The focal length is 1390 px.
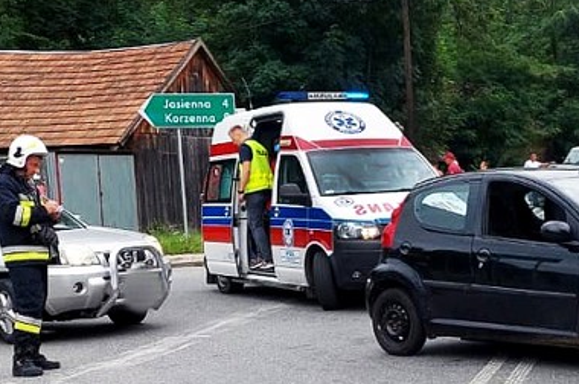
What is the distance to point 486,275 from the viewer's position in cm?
1111

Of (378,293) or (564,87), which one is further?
(564,87)

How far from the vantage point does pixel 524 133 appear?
59586 millimetres

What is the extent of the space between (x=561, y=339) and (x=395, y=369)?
4.72ft

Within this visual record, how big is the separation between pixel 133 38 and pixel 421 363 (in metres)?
36.5

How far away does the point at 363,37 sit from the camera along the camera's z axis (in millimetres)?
46862

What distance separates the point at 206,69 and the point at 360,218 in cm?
2181

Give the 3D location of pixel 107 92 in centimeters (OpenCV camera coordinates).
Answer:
(-449, -246, 3411)

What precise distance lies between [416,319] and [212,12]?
36418mm

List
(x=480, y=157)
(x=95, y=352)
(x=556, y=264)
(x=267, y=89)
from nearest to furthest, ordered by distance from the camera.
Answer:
(x=556, y=264)
(x=95, y=352)
(x=267, y=89)
(x=480, y=157)

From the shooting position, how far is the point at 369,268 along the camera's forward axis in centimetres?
1547

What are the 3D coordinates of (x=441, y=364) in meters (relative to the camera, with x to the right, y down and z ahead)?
(1.24, 1.42, 11.47)

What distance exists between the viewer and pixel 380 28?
1843 inches

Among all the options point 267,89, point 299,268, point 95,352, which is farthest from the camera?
point 267,89

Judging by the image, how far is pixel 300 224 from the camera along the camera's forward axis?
1626cm

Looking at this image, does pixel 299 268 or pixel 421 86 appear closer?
pixel 299 268

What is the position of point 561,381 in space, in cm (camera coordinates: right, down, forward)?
(200, 140, 1034)

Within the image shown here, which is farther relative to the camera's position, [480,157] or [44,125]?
[480,157]

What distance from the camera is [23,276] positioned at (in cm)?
1176

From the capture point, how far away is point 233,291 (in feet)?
62.5

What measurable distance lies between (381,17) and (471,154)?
12821mm

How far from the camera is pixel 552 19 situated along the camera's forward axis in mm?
66658

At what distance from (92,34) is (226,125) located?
29137 millimetres
